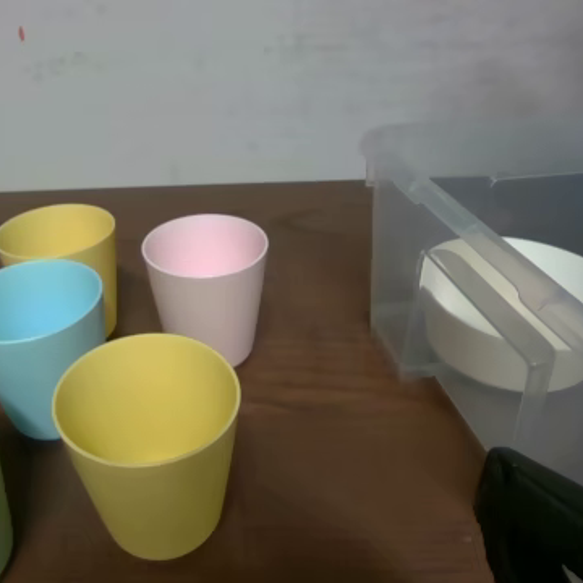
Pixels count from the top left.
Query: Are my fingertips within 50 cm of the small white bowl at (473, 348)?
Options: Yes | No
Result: Yes
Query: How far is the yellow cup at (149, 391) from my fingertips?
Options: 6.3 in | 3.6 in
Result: 6.3 in
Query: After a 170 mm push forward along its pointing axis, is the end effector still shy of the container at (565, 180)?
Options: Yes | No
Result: Yes
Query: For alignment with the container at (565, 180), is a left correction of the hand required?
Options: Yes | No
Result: No
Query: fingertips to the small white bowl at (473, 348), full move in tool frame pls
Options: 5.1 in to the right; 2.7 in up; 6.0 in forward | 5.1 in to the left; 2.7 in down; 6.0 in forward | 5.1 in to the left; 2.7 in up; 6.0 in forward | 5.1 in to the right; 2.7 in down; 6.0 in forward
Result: 5.1 in to the right; 2.7 in down; 6.0 in forward
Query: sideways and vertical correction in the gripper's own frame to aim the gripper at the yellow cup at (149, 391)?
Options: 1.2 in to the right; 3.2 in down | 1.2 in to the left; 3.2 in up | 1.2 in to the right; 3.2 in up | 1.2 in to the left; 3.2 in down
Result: 1.2 in to the left; 3.2 in down
